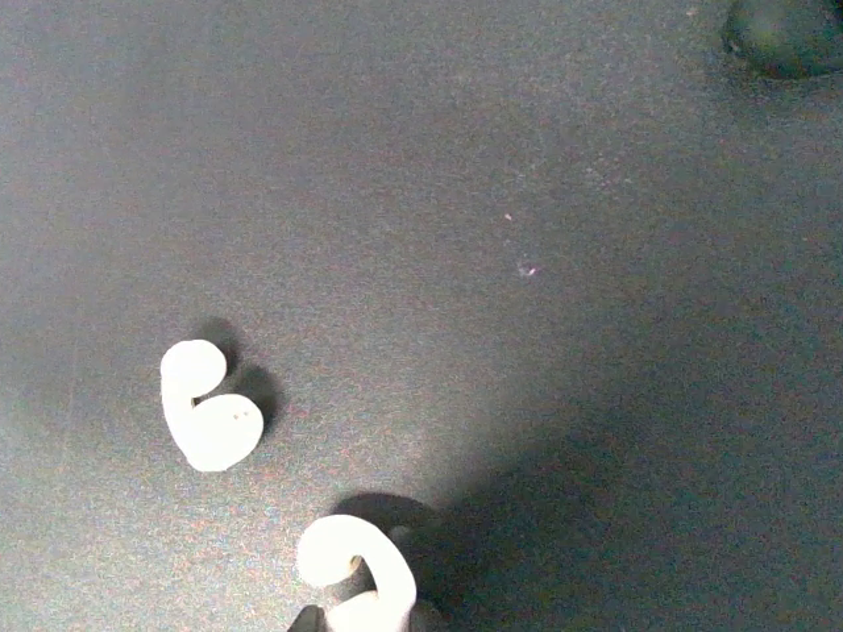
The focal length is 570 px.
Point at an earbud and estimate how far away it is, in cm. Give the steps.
Position in the image: (214, 427)
Opposite edges: (168, 350), (239, 460)
Span in the image = √((239 − 168)² + (460 − 350)²) = 131 px
True span ≈ 2.8 cm
Distance from the camera = focal length × true span / span in the image = 570 × 2.8 / 131 = 12.2 cm
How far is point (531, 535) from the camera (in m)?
0.099
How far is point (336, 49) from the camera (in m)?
0.110
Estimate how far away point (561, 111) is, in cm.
9.3
